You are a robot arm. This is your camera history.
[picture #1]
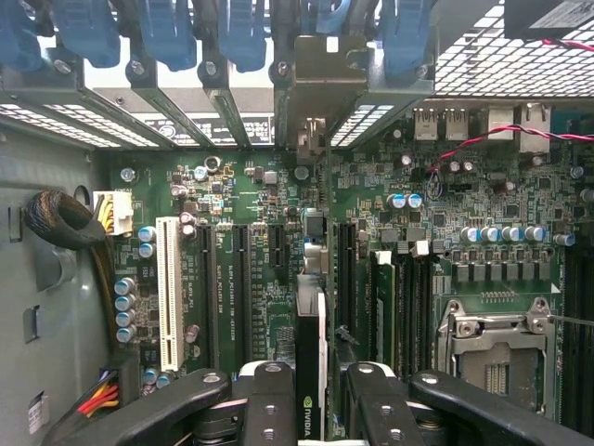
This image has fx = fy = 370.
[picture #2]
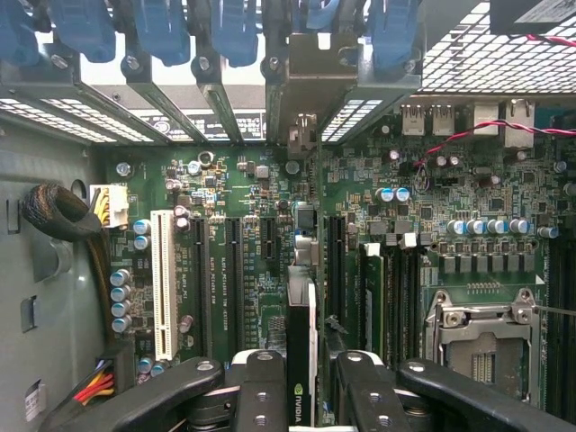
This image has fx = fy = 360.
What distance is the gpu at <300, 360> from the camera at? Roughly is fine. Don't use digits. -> Five inches.
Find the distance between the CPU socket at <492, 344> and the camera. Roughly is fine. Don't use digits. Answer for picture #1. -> Nine inches.
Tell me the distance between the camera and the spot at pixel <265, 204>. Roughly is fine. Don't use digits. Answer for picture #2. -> Eight inches.
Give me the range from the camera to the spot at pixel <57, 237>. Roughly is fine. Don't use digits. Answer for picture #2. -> Six inches.
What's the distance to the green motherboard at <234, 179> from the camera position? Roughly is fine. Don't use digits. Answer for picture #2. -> Eight inches.
